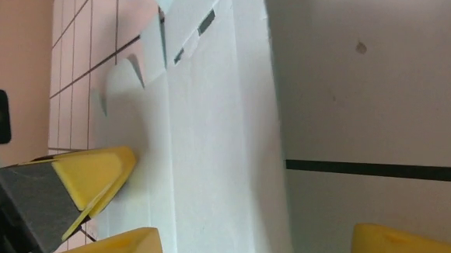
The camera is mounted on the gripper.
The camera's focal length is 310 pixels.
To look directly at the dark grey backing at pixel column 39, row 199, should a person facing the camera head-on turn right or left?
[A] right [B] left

A

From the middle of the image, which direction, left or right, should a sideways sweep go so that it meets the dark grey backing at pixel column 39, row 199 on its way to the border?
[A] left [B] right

A

